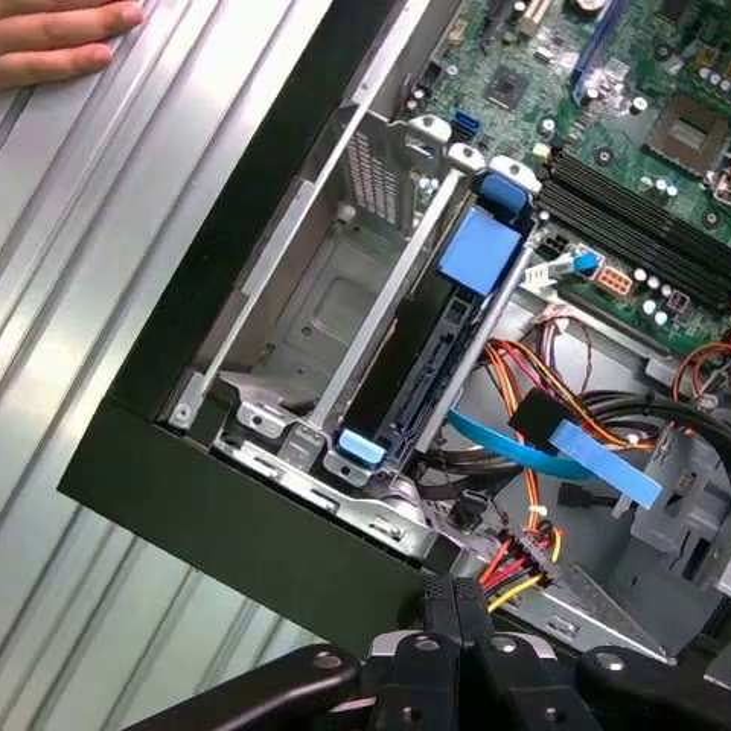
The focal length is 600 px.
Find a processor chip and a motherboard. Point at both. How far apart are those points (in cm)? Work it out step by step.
Processor chip: pixel (690, 136), depth ~ 36.3 cm
Motherboard: pixel (626, 99), depth ~ 36.3 cm
Difference in the image plane ~ 4.5 cm
Depth difference = 36.3 - 36.3 = 0.0 cm
Total distance = sqrt(difference in the image plane**2 + depth difference**2) = sqrt(4.5**2 + 0.0**2) = 4.5 cm
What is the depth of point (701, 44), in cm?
36.5
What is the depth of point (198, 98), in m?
0.376
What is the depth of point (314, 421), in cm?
21.8
